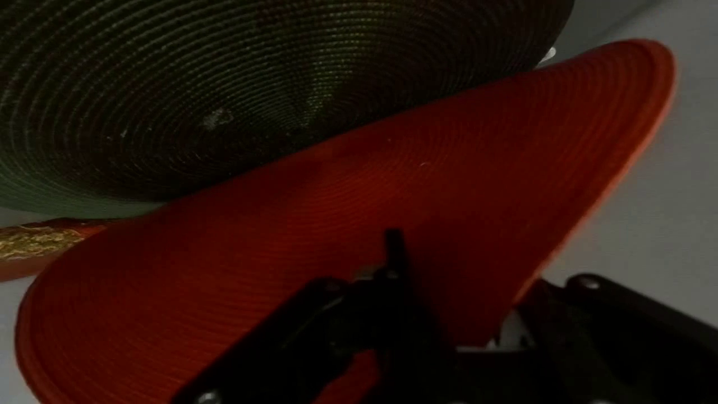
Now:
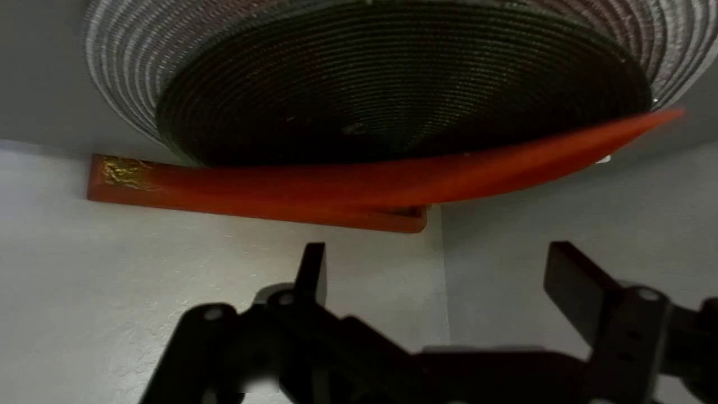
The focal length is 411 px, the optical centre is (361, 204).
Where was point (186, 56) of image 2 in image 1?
out of view
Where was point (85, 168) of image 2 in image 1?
out of view
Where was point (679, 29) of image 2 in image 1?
out of view
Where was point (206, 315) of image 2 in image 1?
on the gripper
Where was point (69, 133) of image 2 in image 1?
out of view
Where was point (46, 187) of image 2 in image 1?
out of view
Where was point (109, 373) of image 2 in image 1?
out of view
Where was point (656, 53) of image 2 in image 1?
out of view
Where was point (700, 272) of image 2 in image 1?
[694, 155]
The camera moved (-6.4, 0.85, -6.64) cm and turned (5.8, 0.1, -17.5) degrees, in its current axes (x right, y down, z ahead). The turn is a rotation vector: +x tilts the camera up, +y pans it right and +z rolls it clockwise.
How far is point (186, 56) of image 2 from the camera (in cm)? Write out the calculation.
Same point in image 1: out of view, so can't triangulate
Estimated depth ≈ 22.3 cm
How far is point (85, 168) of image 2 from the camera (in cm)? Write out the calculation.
Same point in image 1: out of view, so can't triangulate
Estimated depth ≈ 42.0 cm
